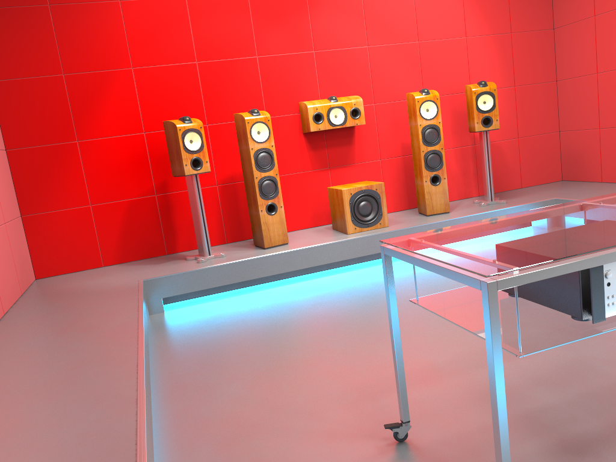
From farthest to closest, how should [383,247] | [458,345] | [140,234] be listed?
[140,234]
[458,345]
[383,247]

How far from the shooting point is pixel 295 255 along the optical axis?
12.8 feet

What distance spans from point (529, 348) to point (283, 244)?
2959mm

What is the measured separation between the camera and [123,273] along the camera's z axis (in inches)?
154

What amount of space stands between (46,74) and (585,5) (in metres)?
4.63

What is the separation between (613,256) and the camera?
1259mm

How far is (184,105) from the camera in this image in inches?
169

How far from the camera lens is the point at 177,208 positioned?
4375mm

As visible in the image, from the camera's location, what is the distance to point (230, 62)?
172 inches

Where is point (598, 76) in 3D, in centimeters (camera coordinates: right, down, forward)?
(264, -141, 484)

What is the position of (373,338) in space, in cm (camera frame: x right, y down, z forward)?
(33, 54, 270)

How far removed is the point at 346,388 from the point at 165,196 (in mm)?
2669

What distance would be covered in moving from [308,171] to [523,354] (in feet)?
11.7

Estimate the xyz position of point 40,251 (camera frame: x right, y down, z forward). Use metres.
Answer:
(-2.06, 0.16, 4.11)

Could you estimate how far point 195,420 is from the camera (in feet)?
6.97

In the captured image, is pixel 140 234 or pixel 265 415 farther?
pixel 140 234

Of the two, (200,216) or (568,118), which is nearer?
(200,216)

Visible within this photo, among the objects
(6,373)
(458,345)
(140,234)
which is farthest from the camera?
(140,234)

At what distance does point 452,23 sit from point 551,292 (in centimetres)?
411

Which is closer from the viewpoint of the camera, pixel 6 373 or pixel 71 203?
pixel 6 373

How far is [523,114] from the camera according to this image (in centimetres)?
525

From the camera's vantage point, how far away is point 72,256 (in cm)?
418

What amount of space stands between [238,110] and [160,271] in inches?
59.3
